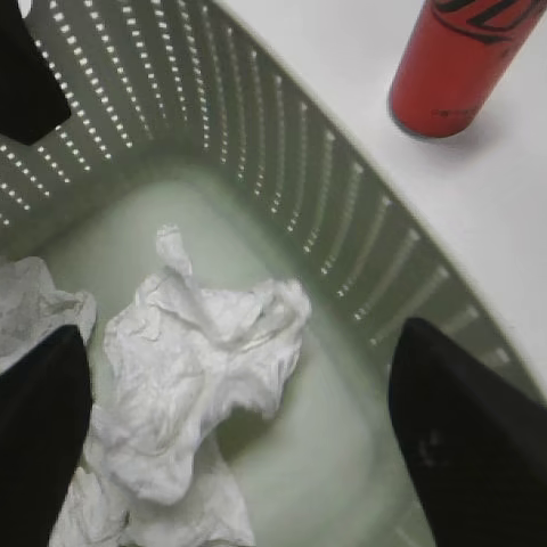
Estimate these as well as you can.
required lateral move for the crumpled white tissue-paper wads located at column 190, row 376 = Left.
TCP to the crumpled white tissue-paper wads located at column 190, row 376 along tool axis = 102 millimeters.
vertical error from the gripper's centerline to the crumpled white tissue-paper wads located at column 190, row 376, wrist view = 78 millimeters down.
